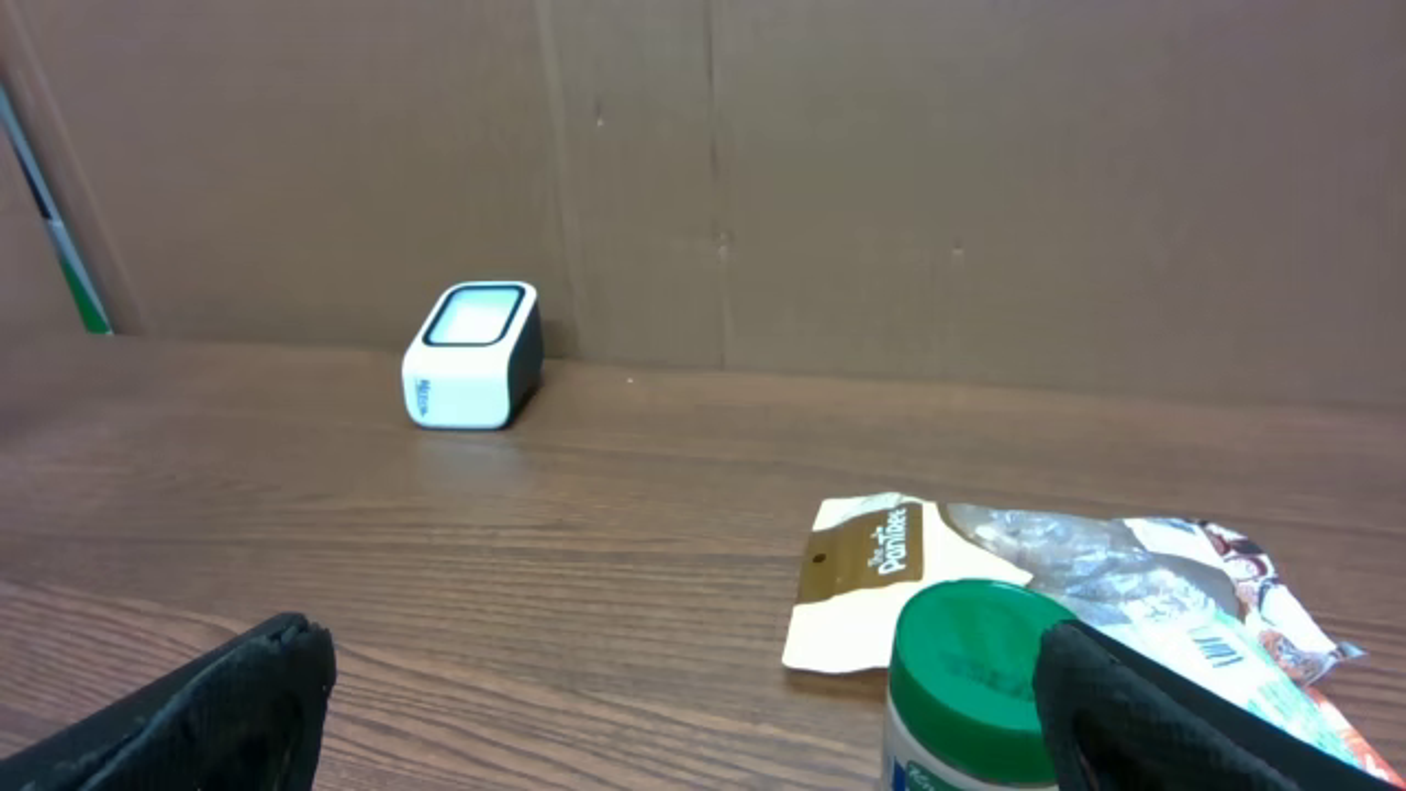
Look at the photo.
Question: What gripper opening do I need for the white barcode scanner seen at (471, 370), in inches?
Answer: 4.5 inches

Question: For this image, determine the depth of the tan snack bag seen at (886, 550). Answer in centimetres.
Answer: 35.1 centimetres

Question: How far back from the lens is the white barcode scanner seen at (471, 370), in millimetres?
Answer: 551 millimetres

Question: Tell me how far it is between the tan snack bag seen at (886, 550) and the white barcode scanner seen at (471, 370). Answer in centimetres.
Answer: 34.7 centimetres

